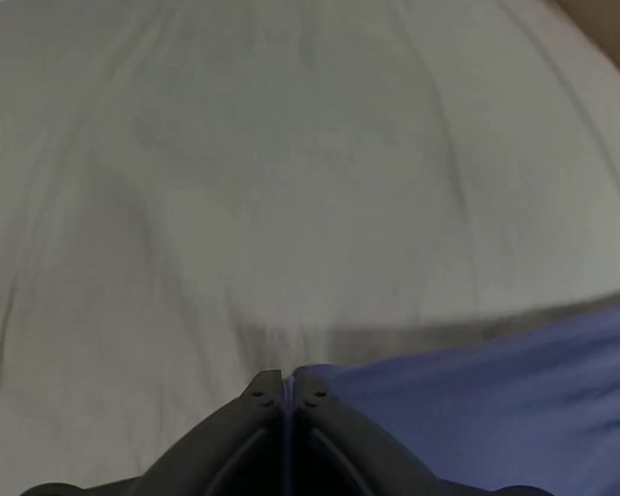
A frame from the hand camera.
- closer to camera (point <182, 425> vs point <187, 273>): Point <182, 425>
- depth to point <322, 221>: 19.2 cm
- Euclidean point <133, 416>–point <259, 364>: 6.7 cm
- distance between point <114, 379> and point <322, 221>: 14.0 cm
